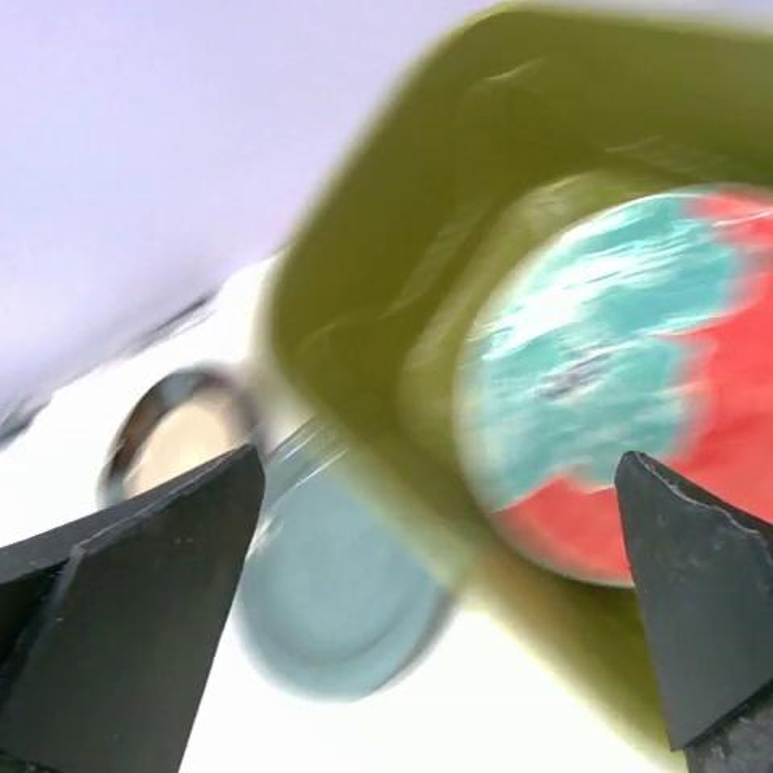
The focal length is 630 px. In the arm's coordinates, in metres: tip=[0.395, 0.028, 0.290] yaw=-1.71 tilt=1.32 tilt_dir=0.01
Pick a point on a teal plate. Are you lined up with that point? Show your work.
Teal plate: pixel (327, 596)
Where the gripper would land if lowered vertically: (680, 579)
Gap right in the picture ≈ -0.263 m
Gap up in the picture ≈ 0.001 m
Picture right, in the arm's axes = (cos(yaw), sin(yaw)) = (cos(-1.71), sin(-1.71)) = (-0.139, -0.990)
Picture up, in the arm's axes = (-sin(yaw), cos(yaw)) = (0.990, -0.139)
Move = gap right × picture right + gap up × picture up = -0.263 × (-0.139, -0.990) + 0.001 × (0.990, -0.139) = (0.038, 0.260) m
Goal = tip + move = (0.395, 0.028) + (0.038, 0.260) = (0.433, 0.288) m
Distance to move = √(0.038² + 0.260²) = 0.263 m
Lined up (within 0.02 m)? 0.263 ≥ 0.02, so no
